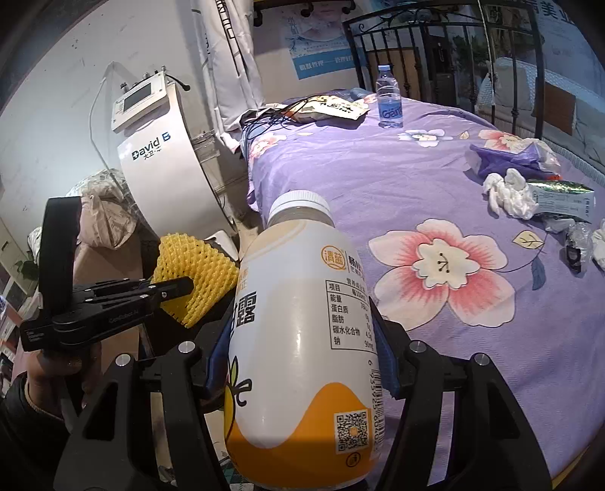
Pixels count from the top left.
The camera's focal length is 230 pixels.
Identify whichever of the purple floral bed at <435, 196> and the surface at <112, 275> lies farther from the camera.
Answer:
surface at <112, 275>
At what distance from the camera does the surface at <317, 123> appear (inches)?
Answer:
25.2
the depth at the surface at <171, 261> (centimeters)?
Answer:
20.7
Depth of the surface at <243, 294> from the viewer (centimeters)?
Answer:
8.7
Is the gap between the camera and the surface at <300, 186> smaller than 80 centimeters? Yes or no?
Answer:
yes
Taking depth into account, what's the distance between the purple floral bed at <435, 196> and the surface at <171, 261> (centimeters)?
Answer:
33.2
